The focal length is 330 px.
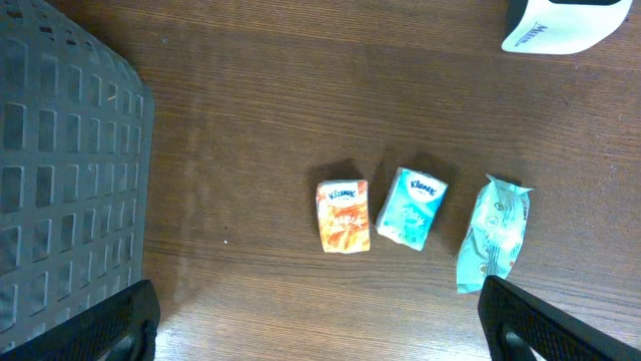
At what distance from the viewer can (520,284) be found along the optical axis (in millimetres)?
368

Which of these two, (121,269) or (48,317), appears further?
(121,269)

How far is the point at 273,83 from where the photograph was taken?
369 millimetres

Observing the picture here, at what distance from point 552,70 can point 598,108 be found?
0.07 meters

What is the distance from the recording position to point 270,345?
0.39 metres

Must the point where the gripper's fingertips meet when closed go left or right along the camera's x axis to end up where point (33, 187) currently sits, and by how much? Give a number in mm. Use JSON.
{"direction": "left", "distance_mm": 183}

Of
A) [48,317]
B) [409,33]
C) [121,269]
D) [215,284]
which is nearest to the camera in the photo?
[48,317]

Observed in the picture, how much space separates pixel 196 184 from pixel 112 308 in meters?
0.32

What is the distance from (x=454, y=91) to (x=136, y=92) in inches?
13.19

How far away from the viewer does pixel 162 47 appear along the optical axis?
0.37 meters

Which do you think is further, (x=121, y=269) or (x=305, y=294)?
(x=305, y=294)

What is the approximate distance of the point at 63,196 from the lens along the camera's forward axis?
0.23 meters

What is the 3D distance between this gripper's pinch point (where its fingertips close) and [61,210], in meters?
0.23

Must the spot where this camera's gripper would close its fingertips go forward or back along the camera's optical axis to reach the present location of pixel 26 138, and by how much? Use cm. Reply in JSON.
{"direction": "forward", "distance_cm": 10.1}

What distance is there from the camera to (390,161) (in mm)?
367

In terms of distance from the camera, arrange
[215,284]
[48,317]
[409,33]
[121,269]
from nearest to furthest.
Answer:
[48,317], [121,269], [409,33], [215,284]

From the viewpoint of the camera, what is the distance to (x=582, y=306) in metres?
0.37

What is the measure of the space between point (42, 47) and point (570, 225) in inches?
19.71

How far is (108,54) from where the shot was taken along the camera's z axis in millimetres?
283

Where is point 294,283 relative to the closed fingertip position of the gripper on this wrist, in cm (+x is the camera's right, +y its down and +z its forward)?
(-3.1, 8.5, 28.4)

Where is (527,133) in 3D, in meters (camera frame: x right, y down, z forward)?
(0.228, -0.053, 0.359)

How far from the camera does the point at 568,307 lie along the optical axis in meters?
0.37

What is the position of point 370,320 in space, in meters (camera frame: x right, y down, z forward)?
(0.056, 0.162, 0.378)

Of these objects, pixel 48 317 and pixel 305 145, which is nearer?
pixel 48 317

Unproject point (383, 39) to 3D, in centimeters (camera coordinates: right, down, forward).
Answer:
(6.8, -15.8, 36.1)

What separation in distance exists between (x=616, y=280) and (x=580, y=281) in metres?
0.04

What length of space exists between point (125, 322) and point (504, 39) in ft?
1.36
